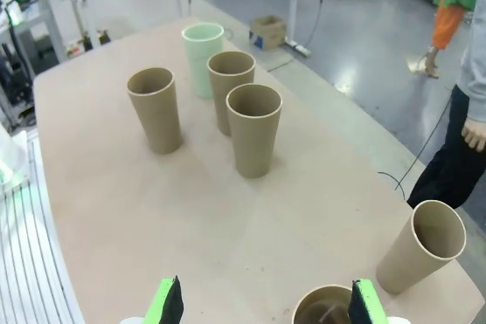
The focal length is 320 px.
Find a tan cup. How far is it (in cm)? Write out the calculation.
Position in the image: (254, 105)
Edges: (231, 130), (276, 130)
Size in the image = 276 - 231 = 45 px
Physical size ~ 7.3 cm
Depth = focal length * physical size / size in the image = 320 * 7.3 / 45 = 51.9 cm
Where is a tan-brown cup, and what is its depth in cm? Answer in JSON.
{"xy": [431, 240], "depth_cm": 41.4}
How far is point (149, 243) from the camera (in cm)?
52.0
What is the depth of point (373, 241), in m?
0.52
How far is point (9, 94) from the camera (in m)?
1.92
